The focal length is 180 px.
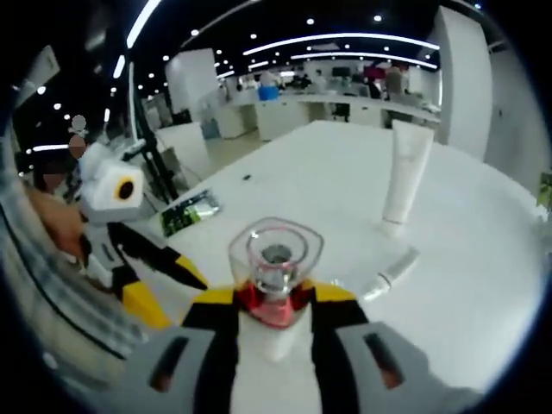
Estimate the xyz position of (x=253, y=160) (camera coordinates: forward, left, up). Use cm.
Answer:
(57.7, 7.3, 14.5)

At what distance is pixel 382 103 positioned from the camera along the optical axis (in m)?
1.925

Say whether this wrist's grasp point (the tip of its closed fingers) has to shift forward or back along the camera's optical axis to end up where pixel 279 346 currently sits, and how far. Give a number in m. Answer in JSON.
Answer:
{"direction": "forward", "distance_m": 0.032}

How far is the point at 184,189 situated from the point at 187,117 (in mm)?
2812

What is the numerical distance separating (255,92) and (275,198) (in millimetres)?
2991

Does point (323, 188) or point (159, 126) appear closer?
point (323, 188)

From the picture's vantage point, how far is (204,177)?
6.489 feet

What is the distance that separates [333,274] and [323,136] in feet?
2.058

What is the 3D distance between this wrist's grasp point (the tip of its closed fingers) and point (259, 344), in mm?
116

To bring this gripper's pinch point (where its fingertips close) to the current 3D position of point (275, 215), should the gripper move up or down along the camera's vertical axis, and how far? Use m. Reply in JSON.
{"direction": "up", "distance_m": 0.036}

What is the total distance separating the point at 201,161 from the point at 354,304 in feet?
6.796

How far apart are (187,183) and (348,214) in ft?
6.108

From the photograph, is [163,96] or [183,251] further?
[163,96]

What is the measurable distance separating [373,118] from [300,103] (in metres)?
1.069

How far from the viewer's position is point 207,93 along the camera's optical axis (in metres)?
3.503

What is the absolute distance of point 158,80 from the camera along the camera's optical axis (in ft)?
11.133

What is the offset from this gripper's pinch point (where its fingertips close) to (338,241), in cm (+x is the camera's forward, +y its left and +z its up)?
(14.7, -9.0, -0.2)

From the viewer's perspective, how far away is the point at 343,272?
228 millimetres

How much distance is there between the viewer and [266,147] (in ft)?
2.194

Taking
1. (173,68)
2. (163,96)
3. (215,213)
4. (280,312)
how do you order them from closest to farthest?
(280,312) < (215,213) < (173,68) < (163,96)

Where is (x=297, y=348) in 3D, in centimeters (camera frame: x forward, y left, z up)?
(15.5, -2.5, -16.1)

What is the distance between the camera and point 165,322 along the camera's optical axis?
9.8cm

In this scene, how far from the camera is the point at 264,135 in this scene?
2891 mm

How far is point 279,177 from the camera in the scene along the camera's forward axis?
464 mm

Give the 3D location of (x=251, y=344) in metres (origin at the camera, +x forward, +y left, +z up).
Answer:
(0.163, 0.028, -0.163)

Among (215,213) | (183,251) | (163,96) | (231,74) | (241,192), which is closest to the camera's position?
(183,251)

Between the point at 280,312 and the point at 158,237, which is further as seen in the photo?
the point at 158,237
